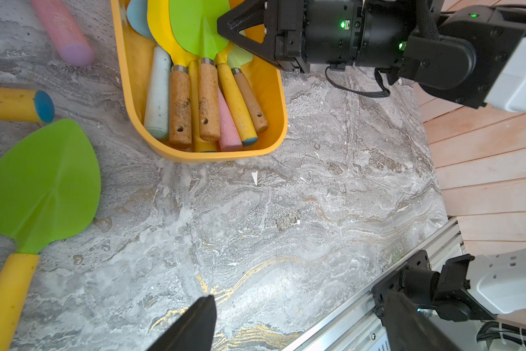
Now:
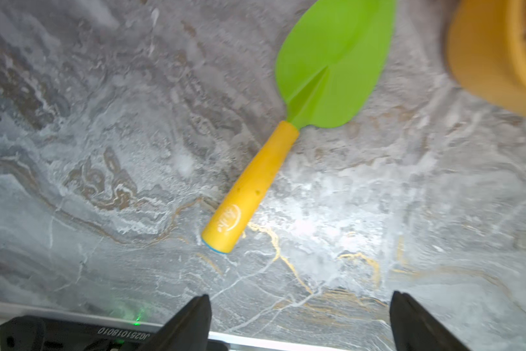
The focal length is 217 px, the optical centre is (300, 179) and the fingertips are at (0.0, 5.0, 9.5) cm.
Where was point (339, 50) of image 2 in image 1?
[53, 178]
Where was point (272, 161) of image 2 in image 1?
[15, 294]
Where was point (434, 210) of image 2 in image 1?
[212, 241]
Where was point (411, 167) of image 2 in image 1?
[175, 224]
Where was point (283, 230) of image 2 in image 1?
[70, 348]
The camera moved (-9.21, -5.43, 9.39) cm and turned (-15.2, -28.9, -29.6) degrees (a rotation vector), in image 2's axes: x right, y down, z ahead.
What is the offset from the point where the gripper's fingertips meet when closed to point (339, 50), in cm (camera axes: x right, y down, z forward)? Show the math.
Same point in image 1: (53, 178)
Lens distortion: small
Corrected for the turn = (53, 178) rotated by (15.2, 28.9, 29.6) degrees = (244, 57)
Shift in x = 244 - 339 = -95 px
Pixels from centre = 244 - 300 = -56 px
Depth = (focal length * move right - pixels from centre * move ahead) / shift = (217 * (-9.21) - (-56) * 9.39) / (-95) = (-1998.57 - (-525.84)) / (-95) = -1472.73 / (-95) = 15.5 cm
Right of the camera ≈ 2.8 cm
Down from the camera ≈ -8.6 cm
Offset = (right, down, depth) - fingertips = (2.8, -8.6, 15.5) - (0.0, 5.0, 9.5) = (2.8, -13.6, 6.0) cm
Would closing now pinch that exact spot? no
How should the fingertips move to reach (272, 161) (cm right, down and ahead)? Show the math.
Same point in image 1: (15, 294)
Lens distortion: small
Corrected for the turn = (15, 294) rotated by (15.2, 28.9, 29.6) degrees = (205, 128)
Shift in x = 205 - 272 = -67 px
Pixels from centre = 205 - 300 = -95 px
Depth = (focal length * move right - pixels from centre * move ahead) / shift = (217 * (-9.21) - (-95) * 9.39) / (-67) = (-1998.57 - (-892.05)) / (-67) = -1106.52 / (-67) = 16.5 cm
Right of the camera = (x - centre x) * depth / focal length = (272 - 300) * 16.5 / 217 = -2.1 cm
Down from the camera = (y - centre y) * depth / focal length = (161 - 179) * 16.5 / 217 = -1.4 cm
Offset = (right, down, depth) - fingertips = (-2.1, -1.4, 16.5) - (0.0, 5.0, 9.5) = (-2.1, -6.4, 7.0) cm
Would closing now pinch that exact spot? no
